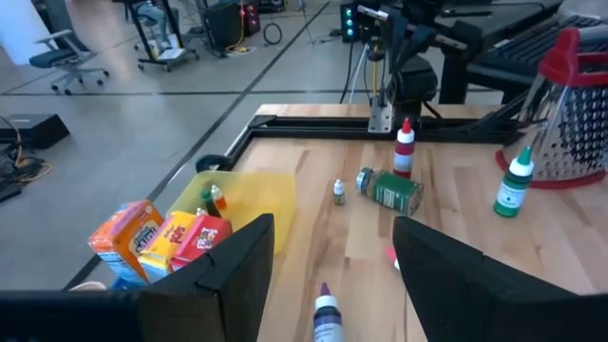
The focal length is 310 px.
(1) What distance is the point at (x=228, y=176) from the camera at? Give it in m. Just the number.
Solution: 0.564
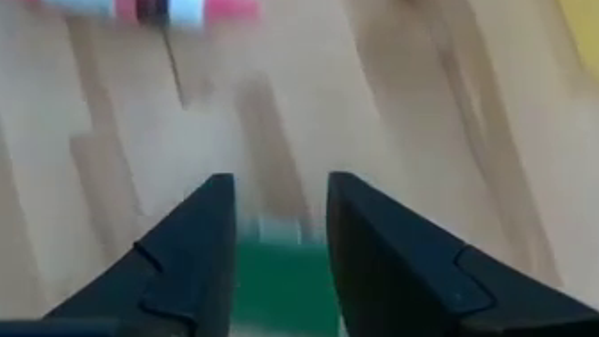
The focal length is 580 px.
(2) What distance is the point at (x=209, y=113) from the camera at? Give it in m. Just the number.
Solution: 0.272
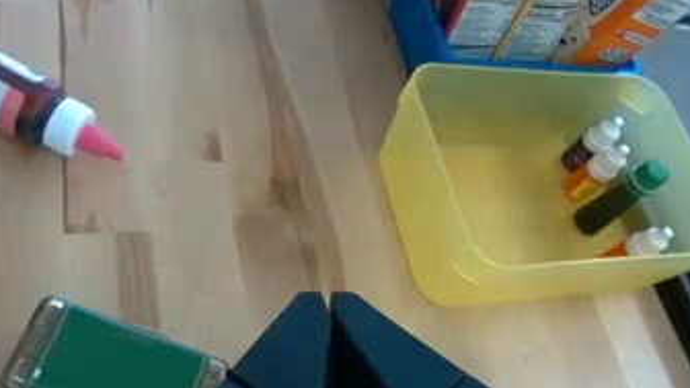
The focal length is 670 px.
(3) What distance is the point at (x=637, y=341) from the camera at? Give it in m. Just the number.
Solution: 0.415
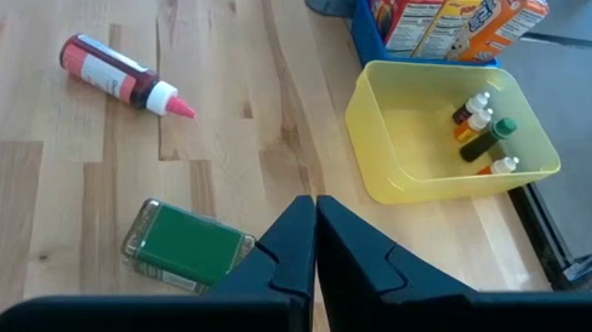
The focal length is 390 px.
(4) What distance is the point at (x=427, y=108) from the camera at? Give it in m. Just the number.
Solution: 0.450
